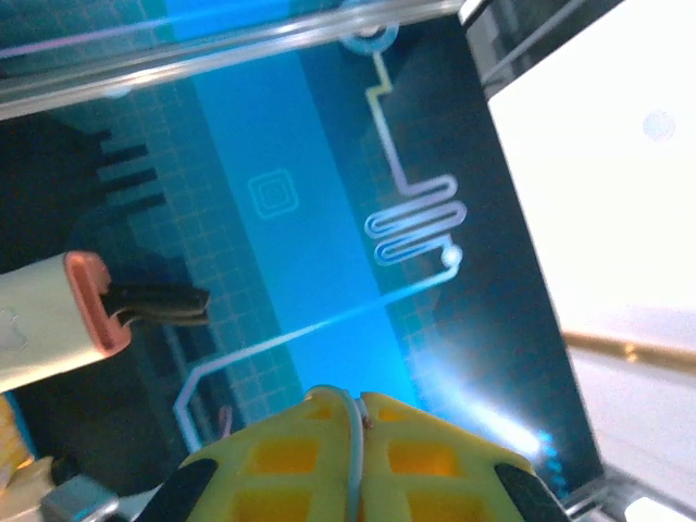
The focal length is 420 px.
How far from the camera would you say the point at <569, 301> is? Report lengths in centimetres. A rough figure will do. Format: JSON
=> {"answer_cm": 216}
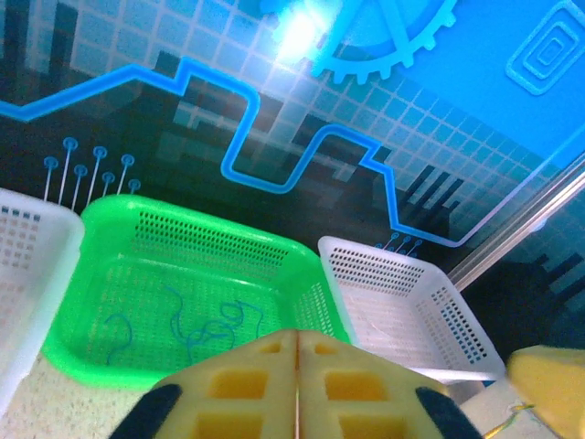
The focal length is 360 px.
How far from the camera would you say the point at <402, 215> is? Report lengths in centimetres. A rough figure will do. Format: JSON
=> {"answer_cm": 73}
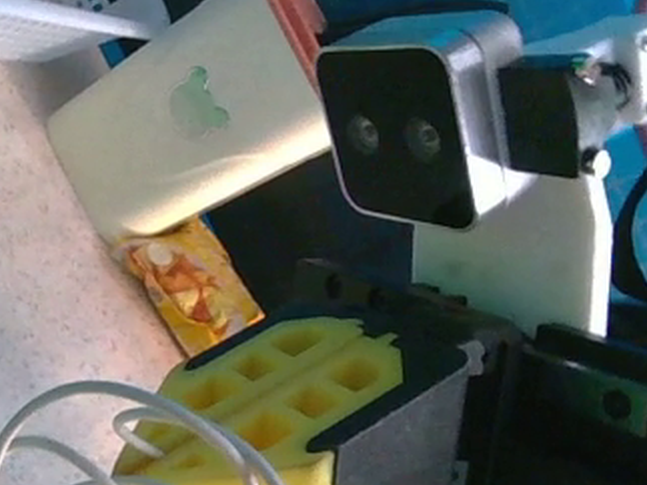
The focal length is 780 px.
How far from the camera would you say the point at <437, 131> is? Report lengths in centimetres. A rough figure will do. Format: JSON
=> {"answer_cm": 16}
